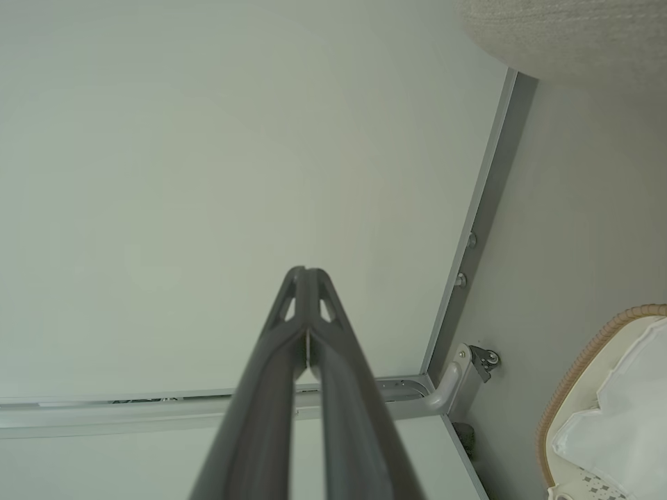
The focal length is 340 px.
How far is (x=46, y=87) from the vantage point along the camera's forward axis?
1.576ft

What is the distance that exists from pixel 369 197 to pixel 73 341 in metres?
0.741

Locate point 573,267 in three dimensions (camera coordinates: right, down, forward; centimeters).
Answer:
(38.5, 2.8, 58.6)

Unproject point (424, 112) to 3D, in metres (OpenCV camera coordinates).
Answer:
(0.158, -0.241, 0.613)

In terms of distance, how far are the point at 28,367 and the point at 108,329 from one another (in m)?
0.249

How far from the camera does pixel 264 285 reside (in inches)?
29.10

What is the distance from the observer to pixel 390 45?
21.64 inches

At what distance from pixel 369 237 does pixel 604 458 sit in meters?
0.476

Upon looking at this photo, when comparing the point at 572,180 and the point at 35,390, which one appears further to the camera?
the point at 35,390

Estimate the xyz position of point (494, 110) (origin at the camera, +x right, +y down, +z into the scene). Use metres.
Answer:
(0.283, -0.247, 0.632)

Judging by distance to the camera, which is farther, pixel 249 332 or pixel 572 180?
pixel 249 332

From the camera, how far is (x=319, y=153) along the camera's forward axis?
61.7 cm

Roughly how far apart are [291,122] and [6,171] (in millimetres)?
508

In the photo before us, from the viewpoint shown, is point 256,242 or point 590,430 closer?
point 590,430

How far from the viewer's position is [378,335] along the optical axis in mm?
872

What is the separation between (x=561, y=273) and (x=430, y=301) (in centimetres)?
28.8

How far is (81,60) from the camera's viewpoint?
1.558 feet

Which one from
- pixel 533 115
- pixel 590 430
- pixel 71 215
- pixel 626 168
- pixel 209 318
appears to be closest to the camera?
pixel 590 430

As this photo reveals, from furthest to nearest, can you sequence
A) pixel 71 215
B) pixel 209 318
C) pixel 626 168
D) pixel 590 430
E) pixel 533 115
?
pixel 209 318 → pixel 533 115 → pixel 71 215 → pixel 626 168 → pixel 590 430

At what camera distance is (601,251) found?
1.767ft

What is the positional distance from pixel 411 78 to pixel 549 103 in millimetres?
248

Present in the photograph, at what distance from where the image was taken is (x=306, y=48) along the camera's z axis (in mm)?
530

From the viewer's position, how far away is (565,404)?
437mm
